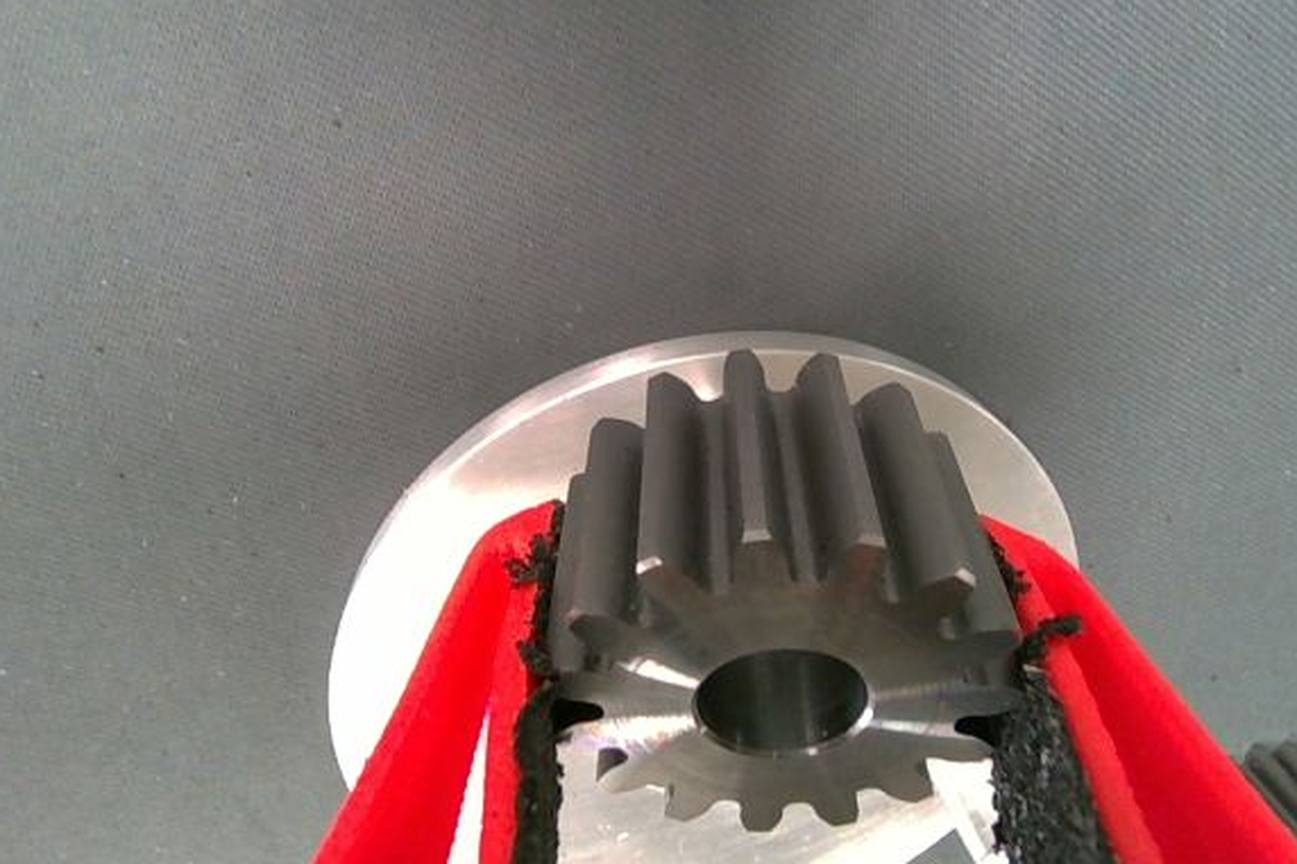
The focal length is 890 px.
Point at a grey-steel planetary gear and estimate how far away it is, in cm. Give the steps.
Location: (783, 620)
Endpoints: (551, 656), (982, 533)
Span in the image = √((982 - 551)² + (656 - 533)²) = 448 px
Real span ≈ 3.9 cm
Depth = focal length × real span / span in the image = 890 × 3.9 / 448 = 7.7 cm
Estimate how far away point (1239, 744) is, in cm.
19.0
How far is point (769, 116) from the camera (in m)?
0.12
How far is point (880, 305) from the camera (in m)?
0.14
